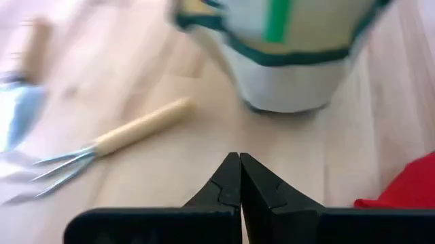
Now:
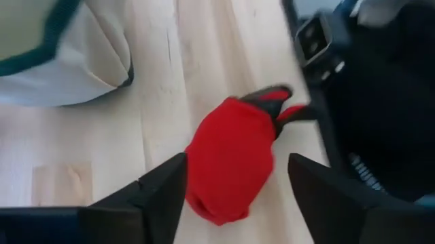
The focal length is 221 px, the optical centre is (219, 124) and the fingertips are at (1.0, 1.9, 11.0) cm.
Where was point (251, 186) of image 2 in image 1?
out of view
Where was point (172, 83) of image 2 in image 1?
[359, 118]
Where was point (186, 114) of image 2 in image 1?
[372, 154]
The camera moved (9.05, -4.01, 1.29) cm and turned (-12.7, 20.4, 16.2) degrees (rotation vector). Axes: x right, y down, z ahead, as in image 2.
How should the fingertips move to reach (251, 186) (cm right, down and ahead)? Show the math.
Same point in image 1: out of view, so can't triangulate
Depth ≈ 17.4 cm
Right of the camera = (x - centre x) * depth / focal length = (251 - 219) * 17.4 / 221 = 2.5 cm
Down from the camera = (y - centre y) * depth / focal length = (186 - 124) * 17.4 / 221 = 4.9 cm
Offset = (right, down, depth) - fingertips = (2.5, 4.9, 17.4) - (1.0, 1.9, 11.0) = (1.5, 3.0, 6.4) cm
Between the fingers? no
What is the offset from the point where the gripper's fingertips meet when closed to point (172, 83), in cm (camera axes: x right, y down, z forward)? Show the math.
Same point in image 1: (359, 118)
Lens distortion: small
Without the rotation = (359, 118) rotated by (12.7, -20.4, -16.2) degrees = (257, 47)
Parallax in x = 257 - 172 = 85 px
Pixels from centre = 257 - 219 = 38 px
Depth = (focal length * move right - pixels from centre * move ahead) / parallax = (221 * 9.05 - 38 * 1.29) / 85 = (2000.05 - 49.02) / 85 = 1951.03 / 85 = 23.0 cm
Right of the camera = (x - centre x) * depth / focal length = (172 - 219) * 23.0 / 221 = -4.9 cm
Down from the camera = (y - centre y) * depth / focal length = (83 - 124) * 23.0 / 221 = -4.3 cm
Offset = (right, down, depth) - fingertips = (-4.9, -4.3, 23.0) - (1.0, 1.9, 11.0) = (-5.9, -6.2, 12.0) cm
Between the fingers? no
